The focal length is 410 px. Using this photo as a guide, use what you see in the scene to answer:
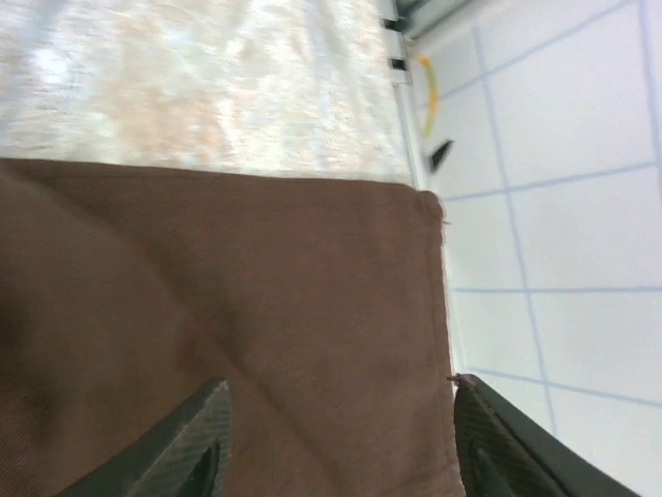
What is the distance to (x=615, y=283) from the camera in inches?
9.87

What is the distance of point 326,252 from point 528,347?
186 millimetres

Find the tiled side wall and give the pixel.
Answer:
[559,259]

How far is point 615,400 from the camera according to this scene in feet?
0.86

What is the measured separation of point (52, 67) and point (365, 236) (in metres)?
0.17

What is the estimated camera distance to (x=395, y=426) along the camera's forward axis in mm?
237

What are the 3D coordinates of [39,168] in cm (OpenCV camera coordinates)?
(-11.3, -3.1, 15.4)

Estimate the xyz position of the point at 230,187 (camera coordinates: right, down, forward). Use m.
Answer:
(-0.051, -0.030, 0.197)

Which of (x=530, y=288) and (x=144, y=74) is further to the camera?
(x=530, y=288)

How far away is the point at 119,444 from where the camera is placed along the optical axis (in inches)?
6.30

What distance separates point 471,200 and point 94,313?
27.0 cm

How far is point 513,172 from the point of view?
293mm

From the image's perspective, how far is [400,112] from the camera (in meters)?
0.28

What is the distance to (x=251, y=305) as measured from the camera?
19.8cm

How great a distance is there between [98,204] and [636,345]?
0.997ft

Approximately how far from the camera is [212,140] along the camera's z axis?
19.5cm

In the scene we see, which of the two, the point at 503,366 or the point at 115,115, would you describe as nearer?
the point at 115,115

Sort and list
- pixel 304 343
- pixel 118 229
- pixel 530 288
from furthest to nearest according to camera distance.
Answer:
pixel 530 288
pixel 304 343
pixel 118 229
